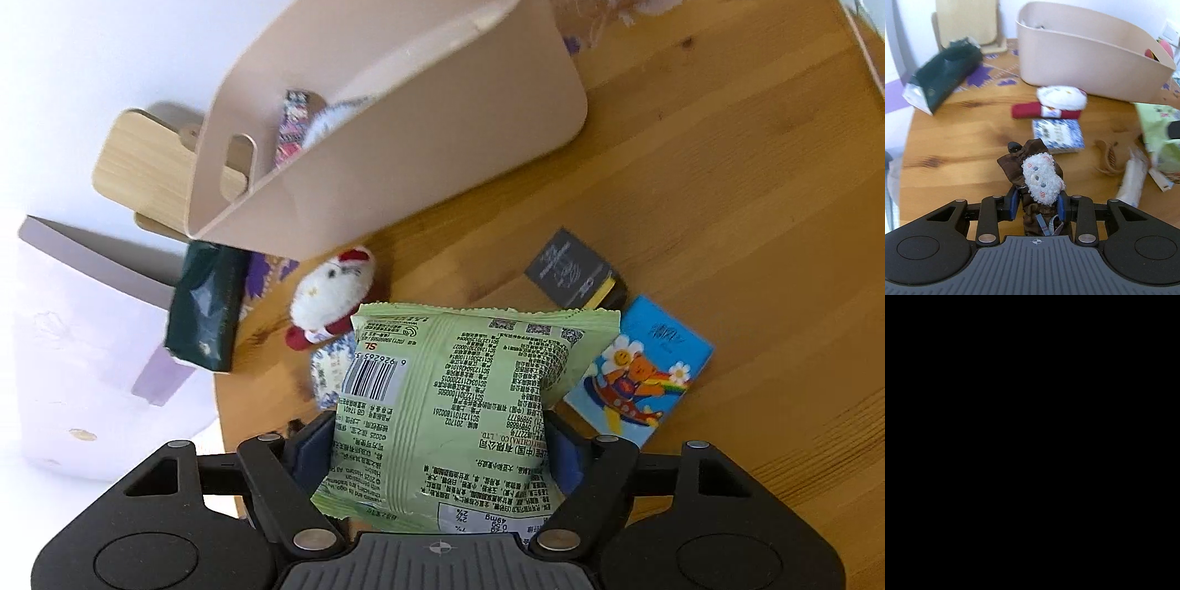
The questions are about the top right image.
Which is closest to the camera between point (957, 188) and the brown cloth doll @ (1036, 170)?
It looks like the brown cloth doll @ (1036, 170) is nearer.

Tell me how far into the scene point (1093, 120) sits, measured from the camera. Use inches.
Close to 10.6 inches.

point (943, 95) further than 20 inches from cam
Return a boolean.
false

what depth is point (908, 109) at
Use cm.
Approximately 36.8 centimeters.

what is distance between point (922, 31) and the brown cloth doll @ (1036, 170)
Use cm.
approx 45.3 centimeters

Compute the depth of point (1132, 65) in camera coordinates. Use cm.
Estimated at 20.3 centimeters.

